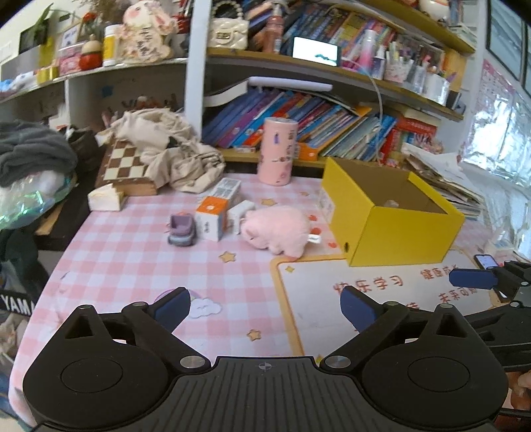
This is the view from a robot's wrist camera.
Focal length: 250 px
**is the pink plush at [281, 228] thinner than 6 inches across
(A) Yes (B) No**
(A) Yes

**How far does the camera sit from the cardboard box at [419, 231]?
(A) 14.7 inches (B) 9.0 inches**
(A) 14.7 inches

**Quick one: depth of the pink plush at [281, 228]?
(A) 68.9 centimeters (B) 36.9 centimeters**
(B) 36.9 centimeters

